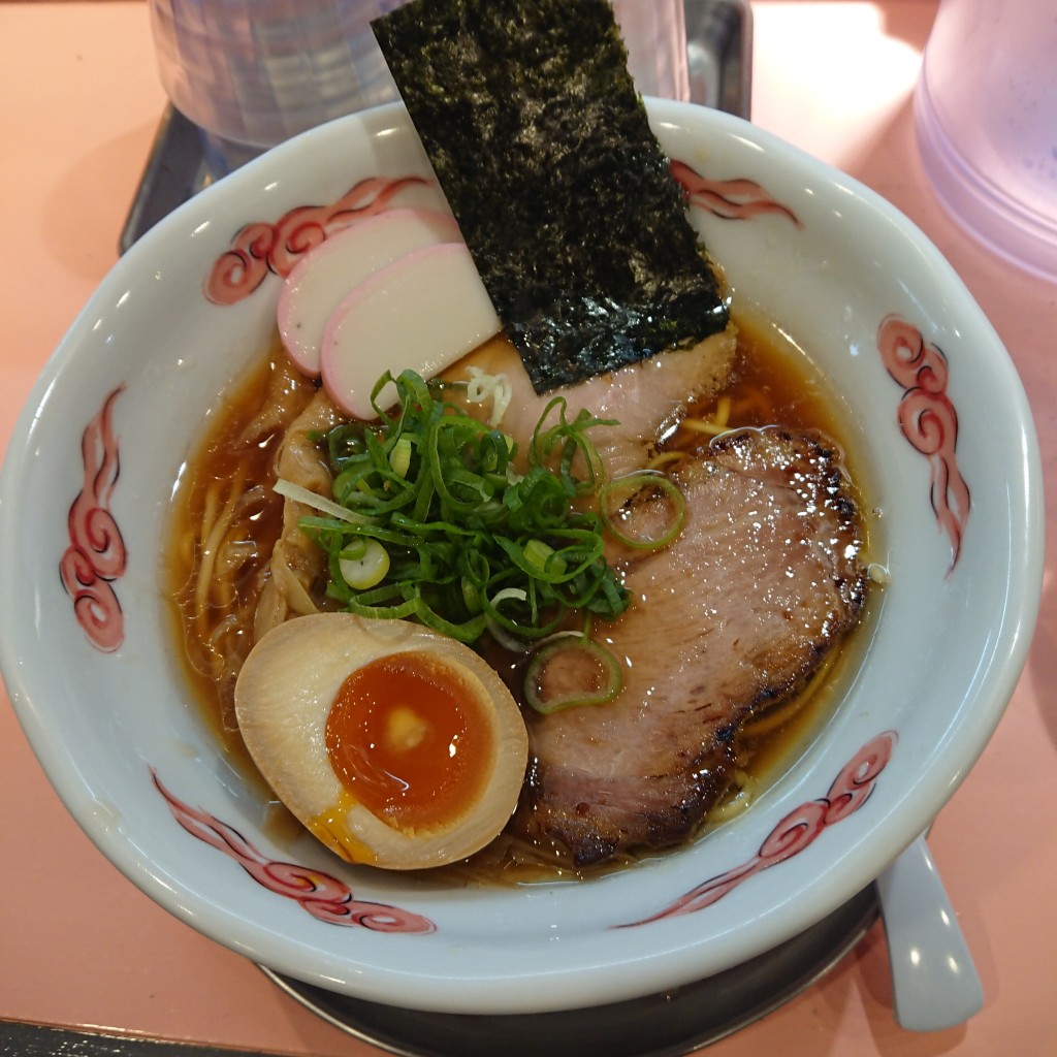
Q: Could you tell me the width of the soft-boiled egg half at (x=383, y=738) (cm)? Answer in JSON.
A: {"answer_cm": 4.2}
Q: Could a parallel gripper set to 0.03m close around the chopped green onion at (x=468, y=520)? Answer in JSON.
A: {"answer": false}
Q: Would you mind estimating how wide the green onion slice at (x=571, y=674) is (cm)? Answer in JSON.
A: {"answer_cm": 1.8}
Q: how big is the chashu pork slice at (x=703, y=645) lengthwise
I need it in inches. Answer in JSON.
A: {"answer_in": 3.6}
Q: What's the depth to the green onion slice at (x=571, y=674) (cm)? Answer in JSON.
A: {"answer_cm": 24.1}
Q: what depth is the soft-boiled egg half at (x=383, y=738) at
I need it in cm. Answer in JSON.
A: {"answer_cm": 22.3}
